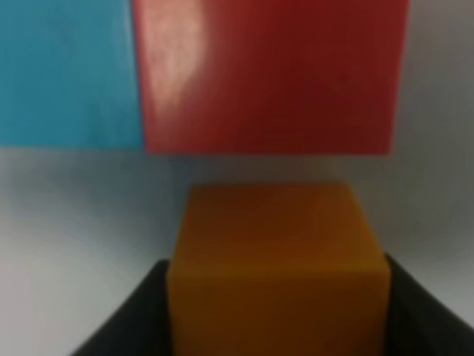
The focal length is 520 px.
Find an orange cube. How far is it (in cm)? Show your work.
Location: (277, 266)
Edge pixels: (169, 269), (389, 269)
Size in pixels = 389 - 169 = 220 px
Real size ≈ 4.0 cm
Depth = focal length × real size / size in pixels = 520 × 4.0 / 220 = 9.5 cm
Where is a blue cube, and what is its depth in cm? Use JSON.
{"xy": [54, 40], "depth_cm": 8.1}
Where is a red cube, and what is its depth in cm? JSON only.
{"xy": [271, 48], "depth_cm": 7.9}
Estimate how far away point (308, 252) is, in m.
0.10
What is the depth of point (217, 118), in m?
0.08
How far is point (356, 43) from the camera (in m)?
0.08
